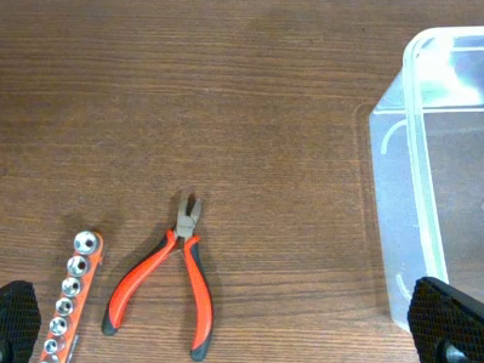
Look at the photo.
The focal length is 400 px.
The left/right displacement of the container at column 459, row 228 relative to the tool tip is seven inches right.
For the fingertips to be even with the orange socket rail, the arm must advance four inches.
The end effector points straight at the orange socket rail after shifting four inches left and six inches down.
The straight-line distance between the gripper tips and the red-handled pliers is seven inches.
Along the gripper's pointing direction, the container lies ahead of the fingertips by seven inches.
